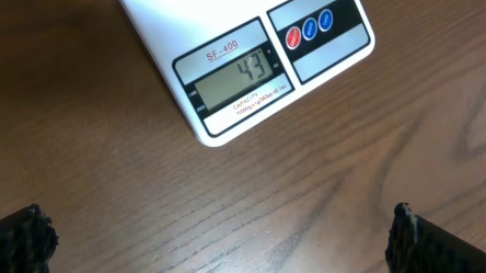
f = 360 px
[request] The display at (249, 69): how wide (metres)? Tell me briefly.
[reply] The real-world width of the display at (249, 69) is close to 0.02 metres.
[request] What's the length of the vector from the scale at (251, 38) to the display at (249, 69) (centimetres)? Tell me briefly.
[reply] The distance of the scale at (251, 38) from the display at (249, 69) is about 2 centimetres.
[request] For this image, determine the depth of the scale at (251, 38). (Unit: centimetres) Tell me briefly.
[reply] The distance between the lens and the scale at (251, 38) is 23 centimetres.
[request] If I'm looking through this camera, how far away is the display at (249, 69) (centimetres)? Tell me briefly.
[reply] From where the picture was taken, the display at (249, 69) is about 23 centimetres away.
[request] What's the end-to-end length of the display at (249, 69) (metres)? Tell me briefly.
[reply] At full length, the display at (249, 69) measures close to 0.05 metres.
